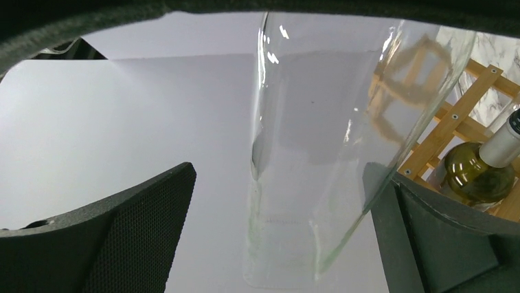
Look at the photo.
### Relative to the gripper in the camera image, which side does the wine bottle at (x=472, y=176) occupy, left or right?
right

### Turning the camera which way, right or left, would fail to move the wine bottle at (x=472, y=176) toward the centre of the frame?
left

